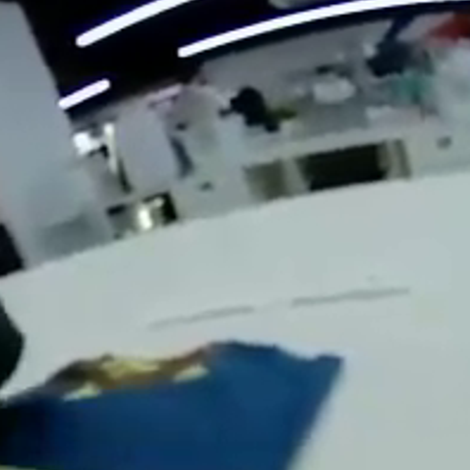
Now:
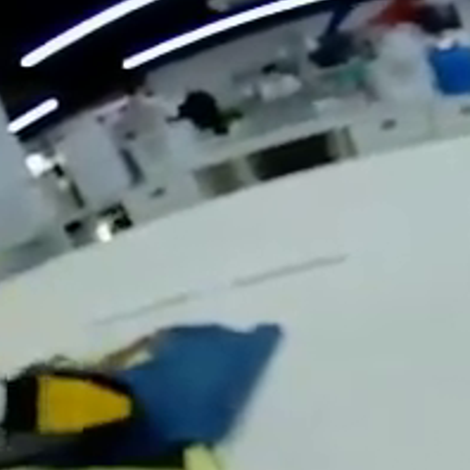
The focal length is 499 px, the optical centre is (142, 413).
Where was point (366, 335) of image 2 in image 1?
[427, 380]
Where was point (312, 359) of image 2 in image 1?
[372, 395]
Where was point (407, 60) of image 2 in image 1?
[465, 78]
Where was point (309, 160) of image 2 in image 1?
[363, 173]
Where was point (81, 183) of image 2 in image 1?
[129, 168]
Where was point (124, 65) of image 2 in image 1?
[180, 53]
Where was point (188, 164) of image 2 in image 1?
[238, 161]
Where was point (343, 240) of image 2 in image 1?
[402, 268]
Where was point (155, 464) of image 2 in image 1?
out of view
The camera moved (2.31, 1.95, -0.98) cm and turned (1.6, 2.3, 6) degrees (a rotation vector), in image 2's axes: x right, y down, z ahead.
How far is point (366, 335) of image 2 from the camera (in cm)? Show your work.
Same point in image 1: (427, 380)
Lens distortion: too large to triangulate
Depth ≈ 31.2 cm
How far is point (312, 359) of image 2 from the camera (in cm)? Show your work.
Same point in image 1: (372, 395)
Lens distortion: too large to triangulate
Depth ≈ 31.8 cm
